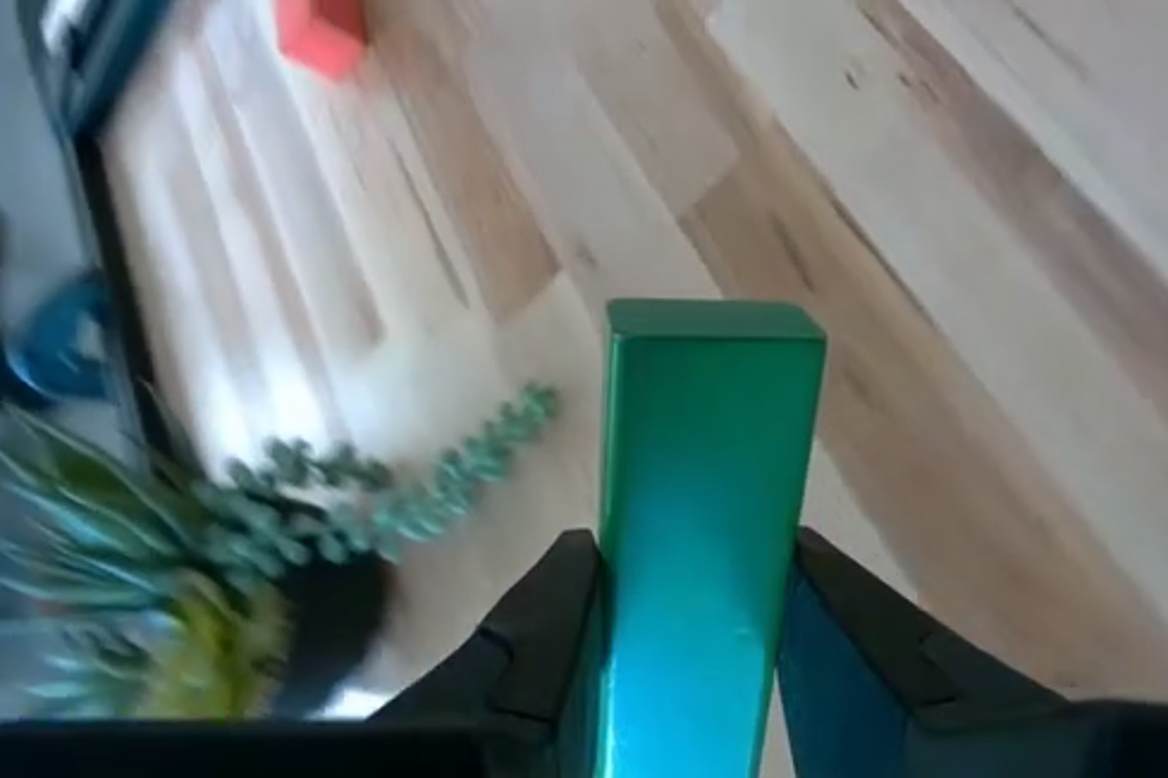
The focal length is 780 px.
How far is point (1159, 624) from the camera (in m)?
0.17
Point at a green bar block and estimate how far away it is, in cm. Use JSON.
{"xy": [715, 361], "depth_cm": 8.3}
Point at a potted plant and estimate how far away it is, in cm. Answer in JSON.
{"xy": [211, 583], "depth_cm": 27.2}
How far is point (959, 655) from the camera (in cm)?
7.0
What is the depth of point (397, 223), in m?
0.34
